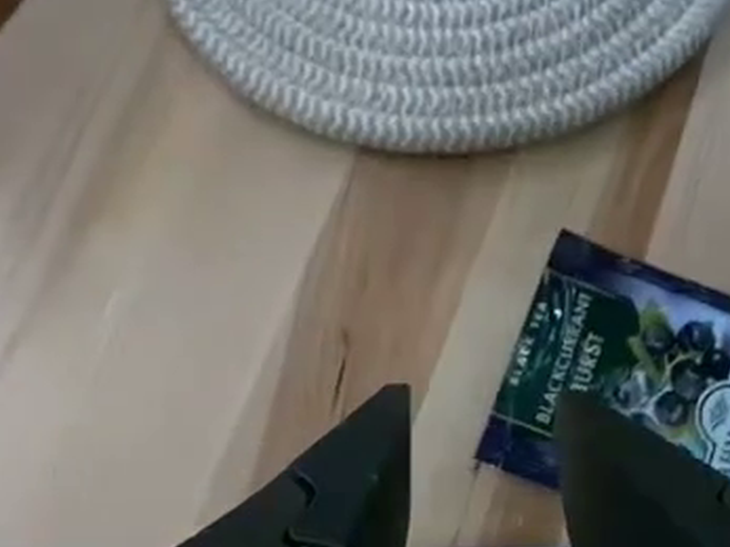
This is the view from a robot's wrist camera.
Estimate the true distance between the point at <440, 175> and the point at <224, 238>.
The distance is about 6 cm.
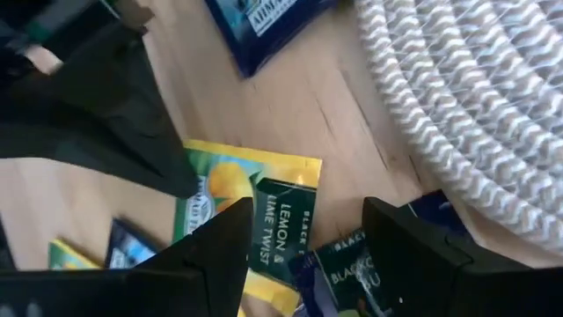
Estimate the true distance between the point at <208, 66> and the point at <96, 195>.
The distance is about 12 cm.
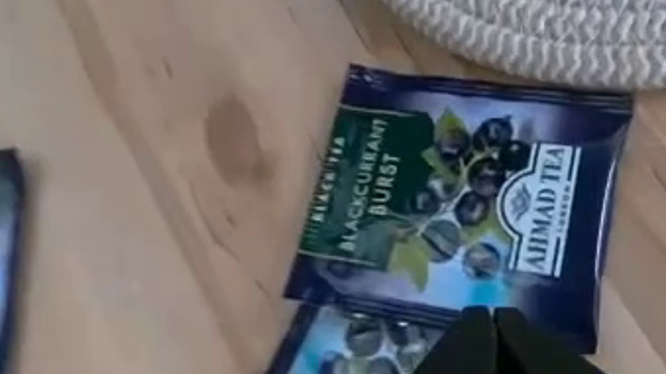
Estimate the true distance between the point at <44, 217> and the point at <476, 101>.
The distance is about 14 cm.
